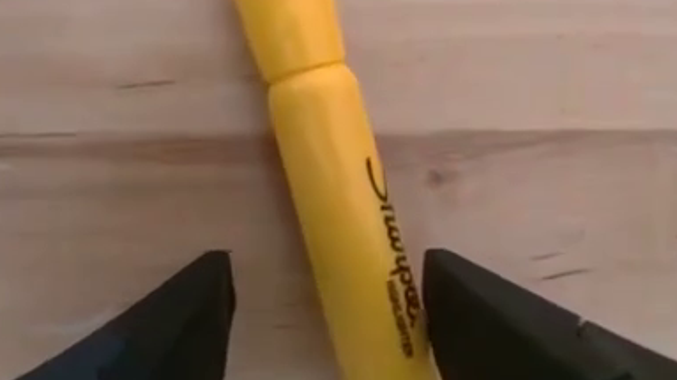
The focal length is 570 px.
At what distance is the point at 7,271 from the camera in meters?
0.10

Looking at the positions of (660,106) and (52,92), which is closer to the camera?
(52,92)

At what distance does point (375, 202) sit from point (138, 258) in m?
0.04

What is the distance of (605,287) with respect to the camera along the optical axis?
135 millimetres

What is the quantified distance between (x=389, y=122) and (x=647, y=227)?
6.7 centimetres

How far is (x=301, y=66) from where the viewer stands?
9.5cm

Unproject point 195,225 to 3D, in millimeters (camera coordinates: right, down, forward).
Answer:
(-27, 7, 107)

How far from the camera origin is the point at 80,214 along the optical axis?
100 millimetres

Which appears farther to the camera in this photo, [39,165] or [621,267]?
[621,267]

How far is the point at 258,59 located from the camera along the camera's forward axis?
98 mm

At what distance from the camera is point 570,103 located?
0.428ft

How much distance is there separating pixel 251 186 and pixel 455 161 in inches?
1.70

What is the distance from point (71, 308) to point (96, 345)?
4.0 cm

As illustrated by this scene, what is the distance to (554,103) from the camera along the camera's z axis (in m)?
0.13

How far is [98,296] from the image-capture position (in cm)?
10.2

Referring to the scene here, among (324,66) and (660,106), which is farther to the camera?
(660,106)

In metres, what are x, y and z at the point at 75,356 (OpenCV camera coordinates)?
(-0.030, 0.019, 0.063)

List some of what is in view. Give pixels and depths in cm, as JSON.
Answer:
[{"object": "yellow highlighter", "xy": [349, 211], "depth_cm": 9.7}]
